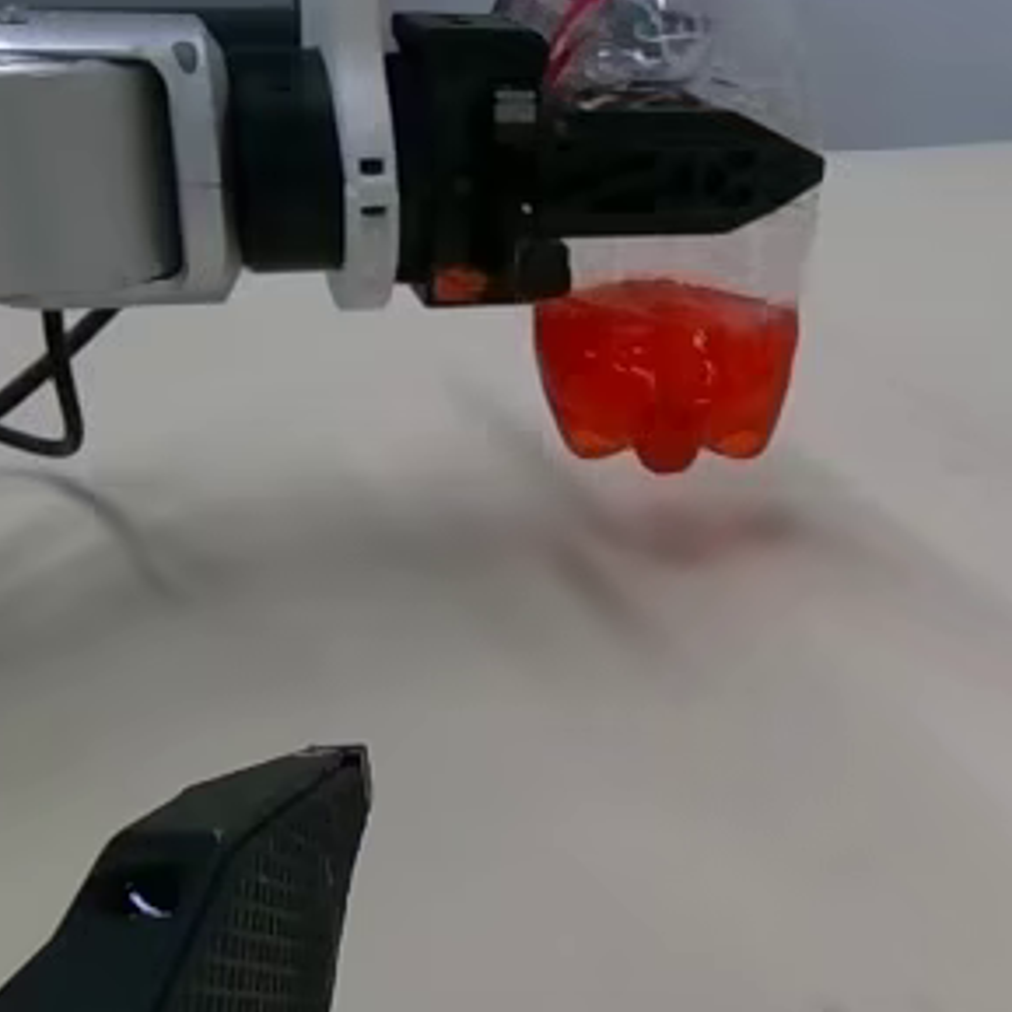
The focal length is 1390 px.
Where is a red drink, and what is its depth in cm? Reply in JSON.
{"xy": [667, 372], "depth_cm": 34.3}
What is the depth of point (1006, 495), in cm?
39.6
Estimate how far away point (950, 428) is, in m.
0.431
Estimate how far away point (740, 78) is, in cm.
31.9
